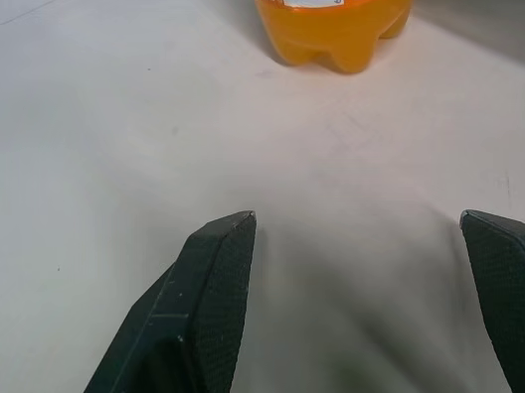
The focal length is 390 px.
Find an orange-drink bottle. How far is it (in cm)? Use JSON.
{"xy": [333, 12], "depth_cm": 12.7}
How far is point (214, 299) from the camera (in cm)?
6.9
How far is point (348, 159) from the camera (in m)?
0.126
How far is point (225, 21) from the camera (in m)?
0.176
